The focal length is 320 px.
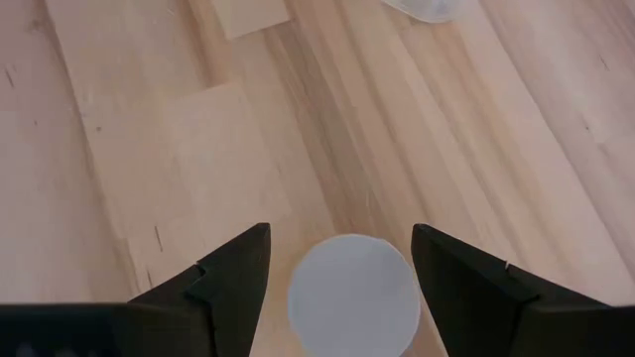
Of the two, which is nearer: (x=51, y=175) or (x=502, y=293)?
(x=502, y=293)

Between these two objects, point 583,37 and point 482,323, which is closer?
point 482,323

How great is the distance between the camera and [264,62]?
0.631 ft

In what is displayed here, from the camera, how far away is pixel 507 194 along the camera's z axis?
184 millimetres

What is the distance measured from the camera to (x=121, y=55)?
0.622 ft

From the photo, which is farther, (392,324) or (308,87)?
(308,87)

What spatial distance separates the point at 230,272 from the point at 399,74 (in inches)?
6.53

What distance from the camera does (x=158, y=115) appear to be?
18.4 centimetres

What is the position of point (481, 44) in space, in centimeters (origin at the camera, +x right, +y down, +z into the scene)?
(10.5, -8.7, 20.1)

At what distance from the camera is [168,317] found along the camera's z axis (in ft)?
0.148

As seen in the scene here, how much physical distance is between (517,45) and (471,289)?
194mm

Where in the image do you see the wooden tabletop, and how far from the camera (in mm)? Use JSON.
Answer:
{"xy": [179, 149], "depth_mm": 180}

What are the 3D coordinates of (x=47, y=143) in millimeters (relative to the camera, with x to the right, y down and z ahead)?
(-150, -21, 178)

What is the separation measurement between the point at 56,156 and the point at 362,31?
0.192 m

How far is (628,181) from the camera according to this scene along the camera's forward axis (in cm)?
18.9

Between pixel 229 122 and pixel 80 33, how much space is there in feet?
0.351

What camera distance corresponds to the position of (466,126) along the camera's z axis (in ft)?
0.625

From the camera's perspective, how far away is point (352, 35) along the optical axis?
0.650 ft
